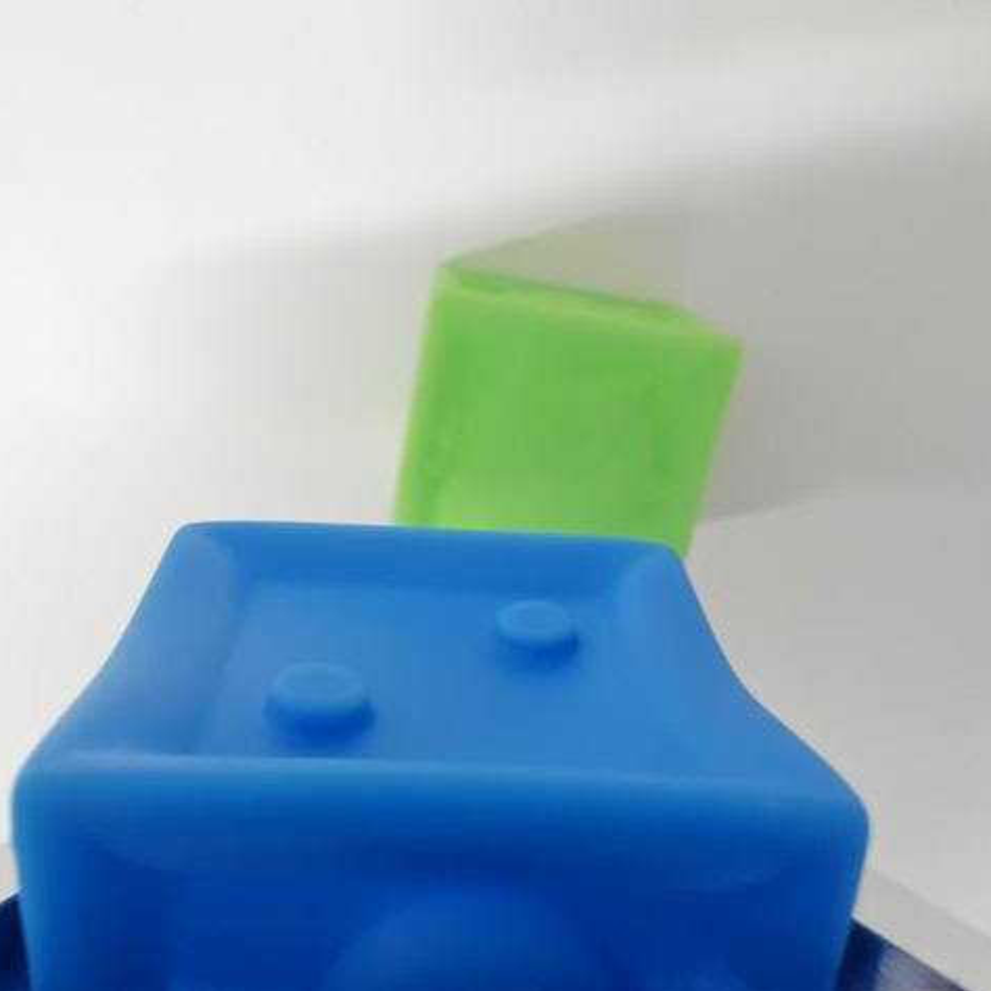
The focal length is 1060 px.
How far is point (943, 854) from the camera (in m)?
0.27
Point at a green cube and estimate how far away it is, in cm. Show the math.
Location: (569, 406)
Edge pixels: (417, 391), (713, 446)
Size in the image = √((713 − 417)² + (446 − 391)²) = 301 px
Actual size ≈ 5.2 cm
Depth = focal length × actual size / size in the image = 1060 × 5.2 / 301 = 18.3 cm
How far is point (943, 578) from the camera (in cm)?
24.7
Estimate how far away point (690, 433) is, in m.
0.18
